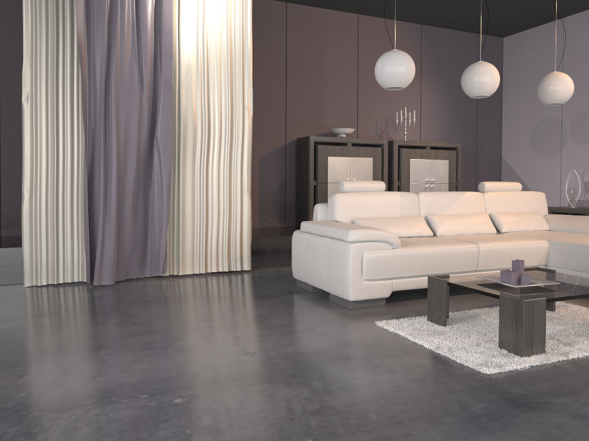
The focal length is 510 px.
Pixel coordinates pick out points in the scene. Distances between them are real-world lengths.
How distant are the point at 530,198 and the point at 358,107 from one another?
2.49 meters

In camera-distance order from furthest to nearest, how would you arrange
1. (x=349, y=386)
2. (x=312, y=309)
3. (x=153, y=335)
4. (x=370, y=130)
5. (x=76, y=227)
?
(x=370, y=130)
(x=76, y=227)
(x=312, y=309)
(x=153, y=335)
(x=349, y=386)

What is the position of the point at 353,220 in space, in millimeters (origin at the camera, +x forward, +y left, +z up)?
(4015, -465, -196)

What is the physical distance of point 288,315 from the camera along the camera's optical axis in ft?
10.5

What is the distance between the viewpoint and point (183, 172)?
4480 millimetres

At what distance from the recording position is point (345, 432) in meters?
1.70

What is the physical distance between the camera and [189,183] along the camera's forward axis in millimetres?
4513

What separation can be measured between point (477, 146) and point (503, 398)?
5.90 meters

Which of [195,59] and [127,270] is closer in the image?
[127,270]

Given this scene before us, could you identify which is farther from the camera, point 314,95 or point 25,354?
point 314,95

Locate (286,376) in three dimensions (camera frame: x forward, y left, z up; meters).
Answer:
(2.18, 0.04, -0.78)

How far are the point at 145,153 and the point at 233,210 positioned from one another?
3.12 ft

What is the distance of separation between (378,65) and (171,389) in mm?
2754

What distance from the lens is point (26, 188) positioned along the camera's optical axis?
157 inches

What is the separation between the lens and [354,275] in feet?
10.9

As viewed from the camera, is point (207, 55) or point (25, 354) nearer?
point (25, 354)

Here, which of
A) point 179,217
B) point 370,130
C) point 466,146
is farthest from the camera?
point 466,146

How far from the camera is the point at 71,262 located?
4.13 m

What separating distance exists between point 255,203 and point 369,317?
121 inches

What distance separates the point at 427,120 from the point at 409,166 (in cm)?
97

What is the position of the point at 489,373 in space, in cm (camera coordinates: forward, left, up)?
(223, -85, -78)

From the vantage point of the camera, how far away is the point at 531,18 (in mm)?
6624

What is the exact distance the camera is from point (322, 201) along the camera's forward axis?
5.90 meters
